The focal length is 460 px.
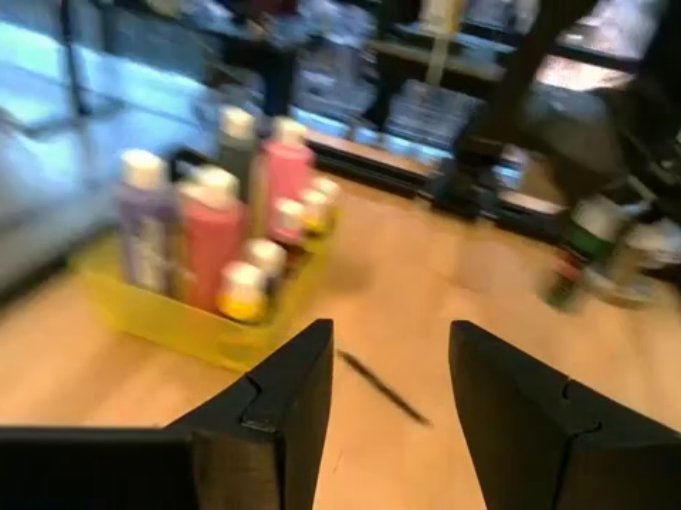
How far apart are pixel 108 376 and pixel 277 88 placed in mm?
2184

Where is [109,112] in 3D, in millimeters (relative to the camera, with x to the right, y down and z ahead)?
(-1511, -934, 3023)

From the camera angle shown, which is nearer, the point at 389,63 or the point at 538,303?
the point at 538,303

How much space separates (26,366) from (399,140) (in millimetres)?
2948

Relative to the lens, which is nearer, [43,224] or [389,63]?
[389,63]

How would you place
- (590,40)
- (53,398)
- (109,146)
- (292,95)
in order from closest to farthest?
1. (53,398)
2. (292,95)
3. (109,146)
4. (590,40)

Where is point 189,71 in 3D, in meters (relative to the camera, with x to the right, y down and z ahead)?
(-1.215, -1.478, 3.713)

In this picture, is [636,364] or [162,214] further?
[636,364]

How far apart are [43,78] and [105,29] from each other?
82.0cm

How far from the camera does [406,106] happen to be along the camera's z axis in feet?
9.832

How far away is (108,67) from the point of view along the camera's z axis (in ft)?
12.076

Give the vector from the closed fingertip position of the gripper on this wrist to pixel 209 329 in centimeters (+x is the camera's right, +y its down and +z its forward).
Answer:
(-12.2, 4.3, 27.9)

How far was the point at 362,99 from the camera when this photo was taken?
3.306 metres

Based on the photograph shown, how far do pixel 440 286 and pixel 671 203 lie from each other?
30.4 centimetres

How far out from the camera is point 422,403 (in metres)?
0.425

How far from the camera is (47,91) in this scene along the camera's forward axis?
3083 mm

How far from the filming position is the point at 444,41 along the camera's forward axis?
120.0 cm

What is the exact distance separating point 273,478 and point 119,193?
1.222ft

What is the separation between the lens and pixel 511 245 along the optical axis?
2.324ft

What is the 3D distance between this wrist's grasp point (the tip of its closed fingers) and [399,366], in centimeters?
36.5

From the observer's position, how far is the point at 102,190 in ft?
7.347

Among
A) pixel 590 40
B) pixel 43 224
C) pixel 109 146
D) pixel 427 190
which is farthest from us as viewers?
pixel 590 40

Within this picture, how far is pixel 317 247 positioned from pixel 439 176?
1.193ft

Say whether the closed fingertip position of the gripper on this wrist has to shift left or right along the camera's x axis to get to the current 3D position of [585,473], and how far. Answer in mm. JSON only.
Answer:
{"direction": "right", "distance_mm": 18}

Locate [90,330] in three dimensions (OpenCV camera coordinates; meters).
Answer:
(-0.234, 0.071, 0.429)

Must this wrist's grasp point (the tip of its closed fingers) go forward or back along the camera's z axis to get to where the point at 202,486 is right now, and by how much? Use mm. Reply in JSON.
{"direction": "back", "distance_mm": 73}

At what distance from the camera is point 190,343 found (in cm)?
41.1
